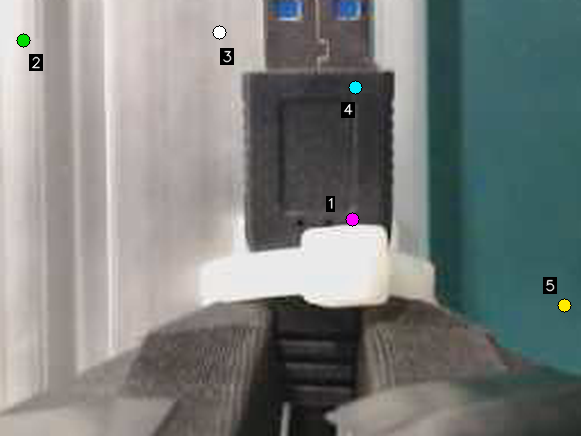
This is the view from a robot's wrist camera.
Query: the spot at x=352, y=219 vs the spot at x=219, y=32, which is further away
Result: The spot at x=219, y=32
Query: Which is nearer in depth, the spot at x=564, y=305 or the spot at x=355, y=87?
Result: The spot at x=355, y=87
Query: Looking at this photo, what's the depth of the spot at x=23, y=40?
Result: 20.6 cm
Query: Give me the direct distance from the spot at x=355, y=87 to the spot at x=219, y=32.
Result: 6.3 cm
